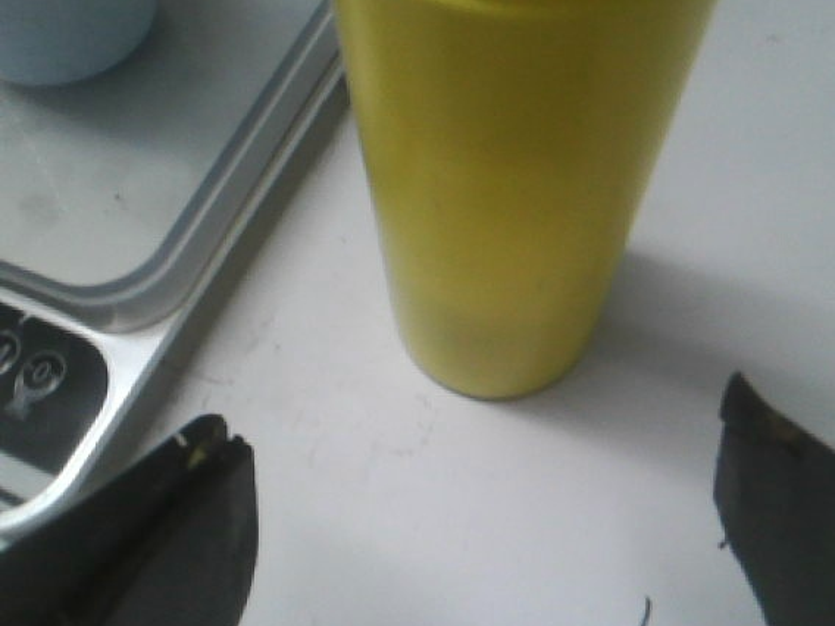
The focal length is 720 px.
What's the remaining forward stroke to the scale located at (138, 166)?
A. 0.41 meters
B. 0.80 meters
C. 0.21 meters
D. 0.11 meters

D. 0.11 meters

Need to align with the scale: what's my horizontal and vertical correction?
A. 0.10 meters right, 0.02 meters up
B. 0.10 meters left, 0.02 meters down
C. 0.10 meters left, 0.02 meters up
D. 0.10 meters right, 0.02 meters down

C. 0.10 meters left, 0.02 meters up

